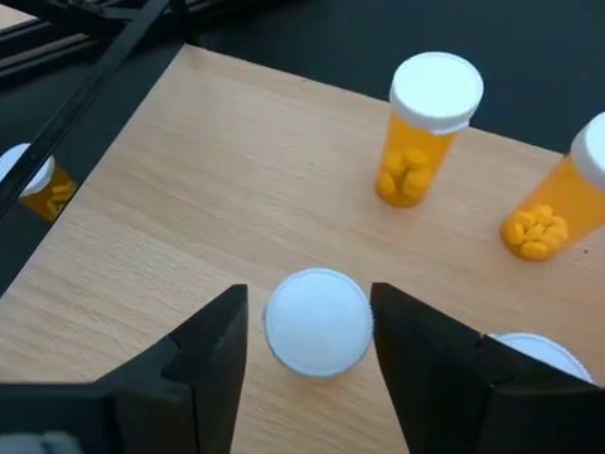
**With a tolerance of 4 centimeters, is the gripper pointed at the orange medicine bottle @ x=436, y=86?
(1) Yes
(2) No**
2

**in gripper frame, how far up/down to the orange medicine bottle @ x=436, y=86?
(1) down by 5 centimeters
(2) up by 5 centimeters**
2

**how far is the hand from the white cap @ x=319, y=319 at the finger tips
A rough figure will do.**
1 centimeter

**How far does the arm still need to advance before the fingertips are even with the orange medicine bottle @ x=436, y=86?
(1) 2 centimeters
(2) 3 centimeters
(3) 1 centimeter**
2

